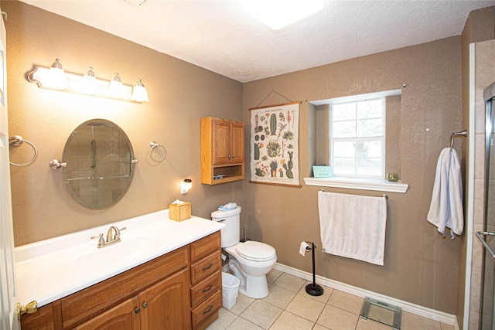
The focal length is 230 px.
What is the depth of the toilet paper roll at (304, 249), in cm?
256.1
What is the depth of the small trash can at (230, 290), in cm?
228.5
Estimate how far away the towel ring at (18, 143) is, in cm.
142.3
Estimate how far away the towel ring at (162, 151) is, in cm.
213.3
